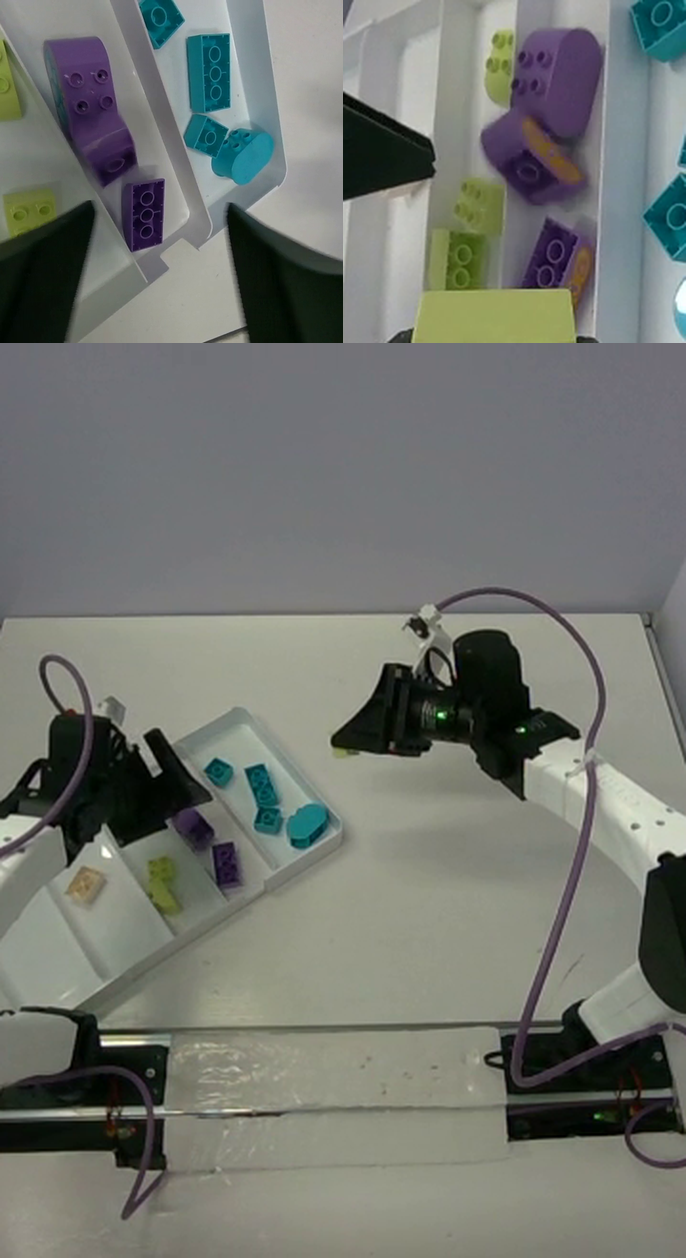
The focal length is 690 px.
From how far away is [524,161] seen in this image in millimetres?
401

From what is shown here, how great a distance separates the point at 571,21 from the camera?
44.9 cm

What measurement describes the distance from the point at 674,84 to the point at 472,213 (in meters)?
0.156

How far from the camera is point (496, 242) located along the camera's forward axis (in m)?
0.462

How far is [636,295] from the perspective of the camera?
367mm

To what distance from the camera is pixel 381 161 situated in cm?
31.4

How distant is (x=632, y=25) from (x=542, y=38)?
53 millimetres

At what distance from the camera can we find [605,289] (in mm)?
353

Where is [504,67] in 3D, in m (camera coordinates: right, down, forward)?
(-0.007, -0.066, 0.457)

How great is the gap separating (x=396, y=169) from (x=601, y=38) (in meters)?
0.174

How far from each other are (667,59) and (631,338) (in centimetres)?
15.2

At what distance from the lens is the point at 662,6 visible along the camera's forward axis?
37.2 cm

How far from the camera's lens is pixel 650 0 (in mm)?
381

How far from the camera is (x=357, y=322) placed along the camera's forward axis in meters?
0.540

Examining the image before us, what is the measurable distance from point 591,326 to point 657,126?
11.9 cm

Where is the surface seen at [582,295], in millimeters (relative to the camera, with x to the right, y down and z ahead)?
(39, 71, 385)

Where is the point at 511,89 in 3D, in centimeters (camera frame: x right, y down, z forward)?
(-0.2, -5.2, 45.5)
